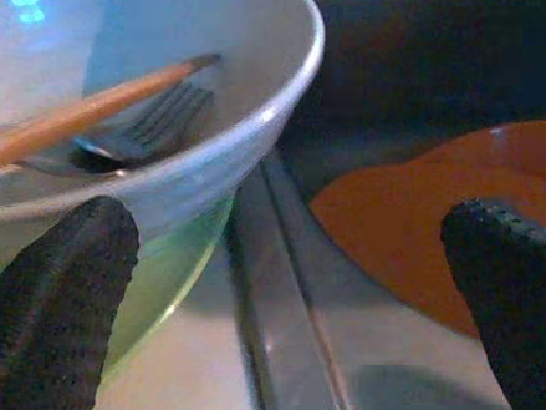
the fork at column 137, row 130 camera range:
0.184 meters
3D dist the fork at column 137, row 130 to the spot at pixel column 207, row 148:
0.082 meters
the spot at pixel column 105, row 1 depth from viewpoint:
0.203 meters
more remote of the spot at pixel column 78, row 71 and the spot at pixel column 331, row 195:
The spot at pixel column 331, row 195
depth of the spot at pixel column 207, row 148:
0.112 meters
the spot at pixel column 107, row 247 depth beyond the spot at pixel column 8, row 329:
0.026 meters
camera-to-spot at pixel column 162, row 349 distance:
0.154 meters
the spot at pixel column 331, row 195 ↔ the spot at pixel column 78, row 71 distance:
0.229 meters
